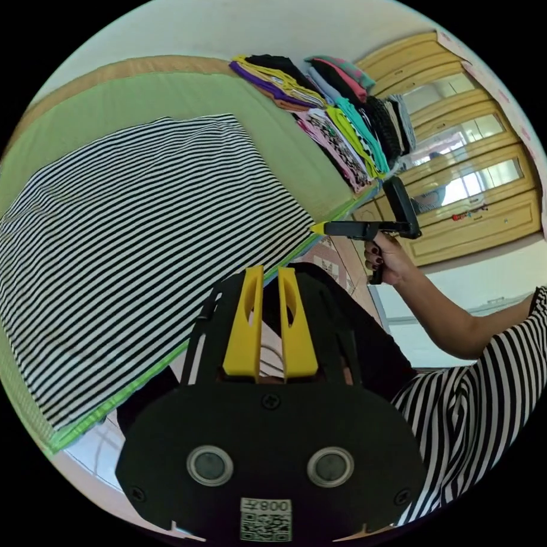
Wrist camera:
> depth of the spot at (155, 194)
28.0cm
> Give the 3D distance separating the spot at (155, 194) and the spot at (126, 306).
23.3cm
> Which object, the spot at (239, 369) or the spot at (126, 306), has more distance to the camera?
the spot at (126, 306)
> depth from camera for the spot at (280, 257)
42.0cm
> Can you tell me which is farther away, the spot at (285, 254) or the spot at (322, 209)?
the spot at (322, 209)
